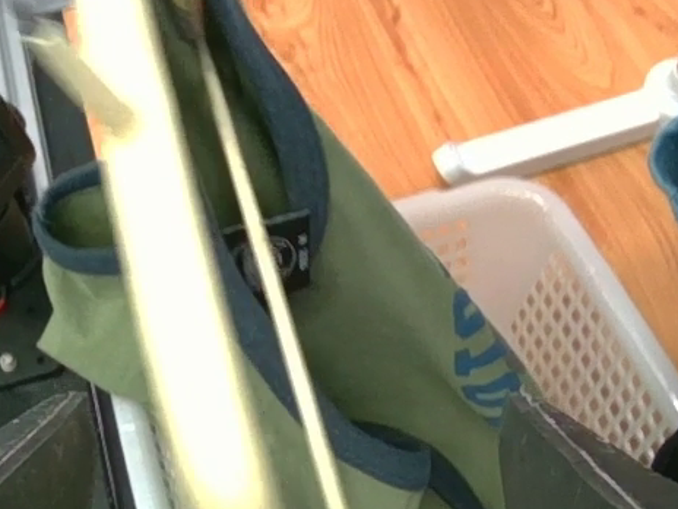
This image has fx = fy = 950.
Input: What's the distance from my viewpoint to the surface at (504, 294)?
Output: Roughly 57.2 cm.
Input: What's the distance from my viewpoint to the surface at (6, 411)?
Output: Roughly 58.2 cm.
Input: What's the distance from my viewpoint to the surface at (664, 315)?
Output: Roughly 60.8 cm.
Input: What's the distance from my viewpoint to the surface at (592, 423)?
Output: Roughly 51.8 cm.
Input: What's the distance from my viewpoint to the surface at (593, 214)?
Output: Roughly 65.4 cm.
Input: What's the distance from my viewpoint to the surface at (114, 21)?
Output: Roughly 16.9 cm.
